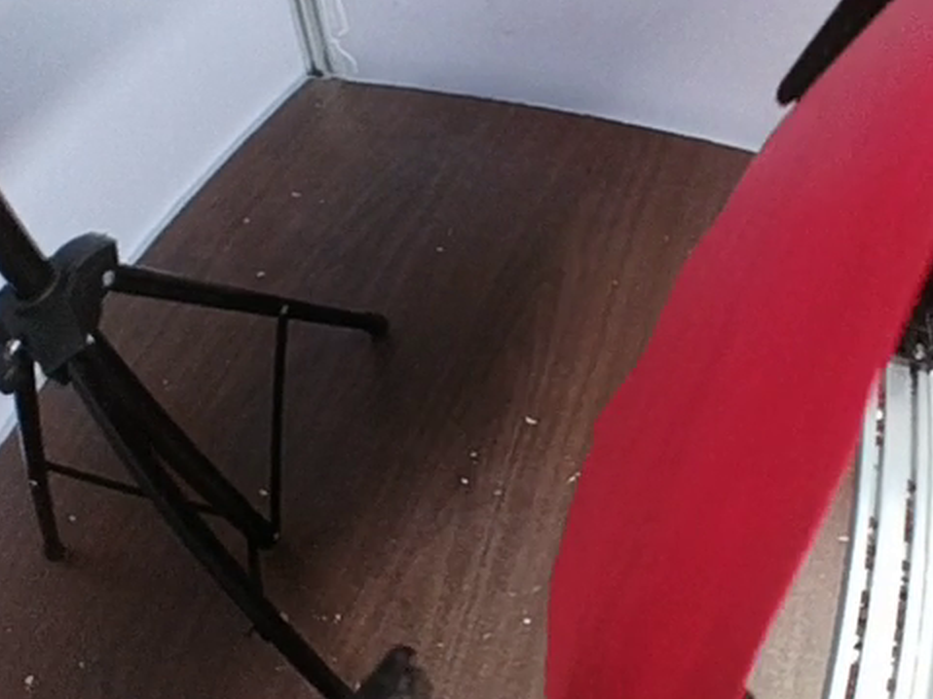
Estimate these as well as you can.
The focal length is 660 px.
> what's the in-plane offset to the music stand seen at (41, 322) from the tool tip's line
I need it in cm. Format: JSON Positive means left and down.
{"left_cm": 18.8, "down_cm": -1.3}
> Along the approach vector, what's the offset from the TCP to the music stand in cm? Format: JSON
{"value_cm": 11.4}
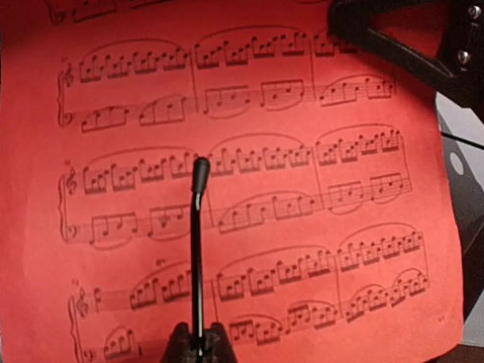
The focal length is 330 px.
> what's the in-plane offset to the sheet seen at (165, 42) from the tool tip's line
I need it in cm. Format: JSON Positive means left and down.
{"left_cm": 1.3, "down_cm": -8.0}
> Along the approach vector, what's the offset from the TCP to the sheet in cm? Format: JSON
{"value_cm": 6.6}
